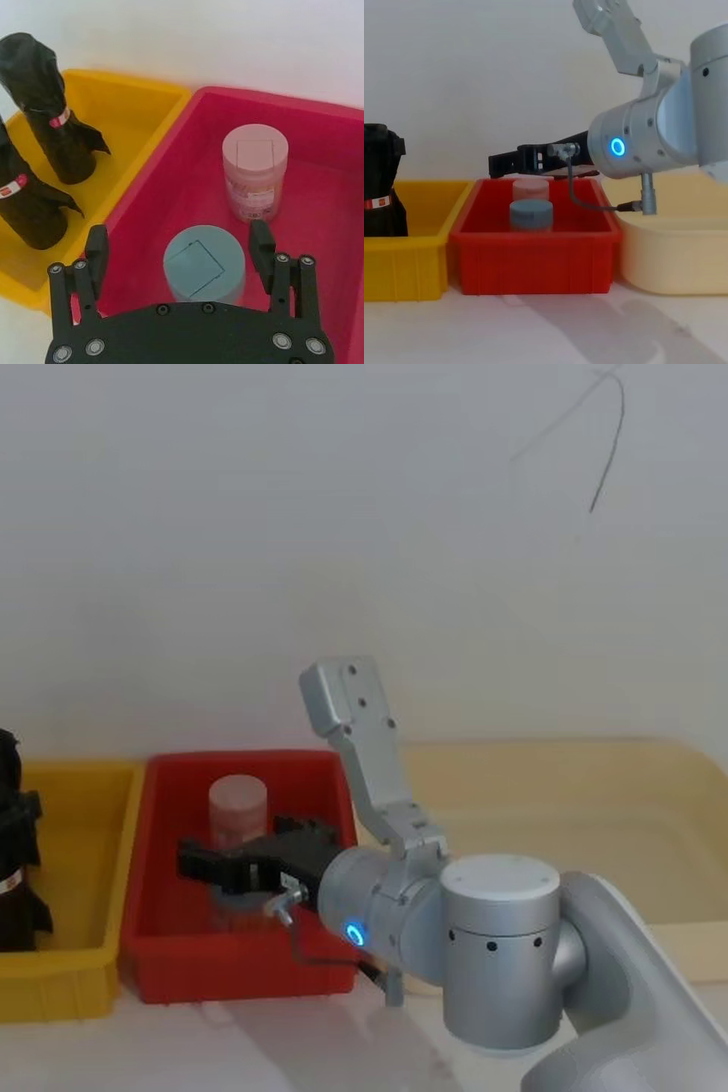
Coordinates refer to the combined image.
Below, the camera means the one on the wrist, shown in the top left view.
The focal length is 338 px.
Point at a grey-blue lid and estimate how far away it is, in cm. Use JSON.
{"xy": [204, 264], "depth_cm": 20.0}
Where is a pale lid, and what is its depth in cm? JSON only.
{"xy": [255, 171], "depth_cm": 24.6}
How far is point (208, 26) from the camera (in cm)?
31.1
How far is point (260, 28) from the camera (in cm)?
28.9
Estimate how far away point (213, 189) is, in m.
0.337
